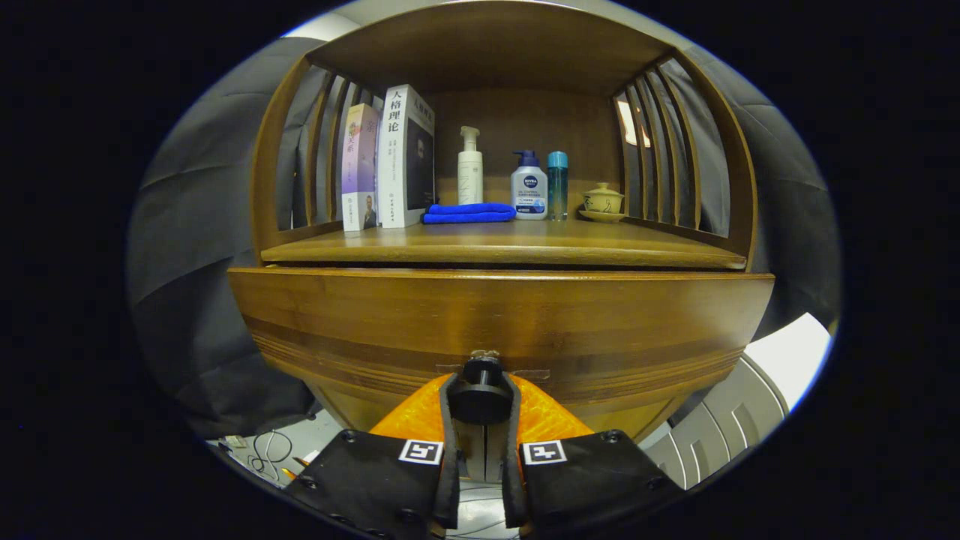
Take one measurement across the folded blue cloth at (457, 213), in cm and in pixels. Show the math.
Real size ≈ 13.3 cm
Edges: (424, 214), (516, 212)
Size in pixels = √((516 − 424)² + (214 − 212)²) = 92 px
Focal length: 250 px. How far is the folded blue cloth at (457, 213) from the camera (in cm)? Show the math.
Depth = focal length × real size / size in pixels = 250 × 13.3 / 92 = 36.1 cm
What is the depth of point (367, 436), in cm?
6.5
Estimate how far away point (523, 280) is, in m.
0.13
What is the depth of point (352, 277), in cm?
14.3
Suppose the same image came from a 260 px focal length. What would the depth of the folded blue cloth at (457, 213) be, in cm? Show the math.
Depth = focal length × real size / size in pixels = 260 × 13.3 / 92 = 37.6 cm
